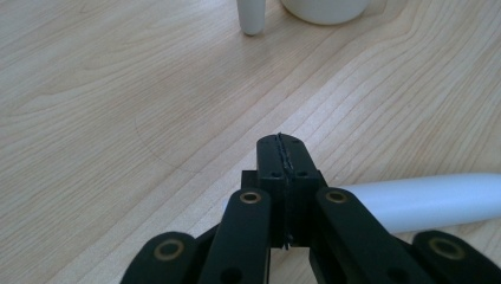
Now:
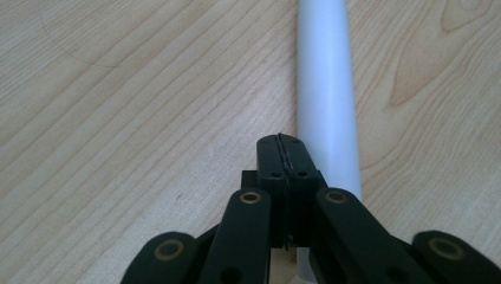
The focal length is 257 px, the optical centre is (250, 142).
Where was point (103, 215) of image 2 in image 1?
out of view
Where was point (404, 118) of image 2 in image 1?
hidden
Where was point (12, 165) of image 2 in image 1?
[99, 265]
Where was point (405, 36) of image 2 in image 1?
[471, 161]
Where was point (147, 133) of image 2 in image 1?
hidden
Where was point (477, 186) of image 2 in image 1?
out of view
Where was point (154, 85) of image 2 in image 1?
hidden
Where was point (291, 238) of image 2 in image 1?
on the gripper
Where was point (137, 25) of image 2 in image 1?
[219, 132]
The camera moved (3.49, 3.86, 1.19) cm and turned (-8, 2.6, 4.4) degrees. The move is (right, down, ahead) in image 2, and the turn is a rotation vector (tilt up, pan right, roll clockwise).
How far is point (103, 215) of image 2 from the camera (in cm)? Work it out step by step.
In image 1: out of view, so can't triangulate
Depth by eye ≈ 11.4 cm
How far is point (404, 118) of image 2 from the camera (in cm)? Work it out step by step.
In image 1: hidden, so can't triangulate
Depth by eye ≈ 12.6 cm
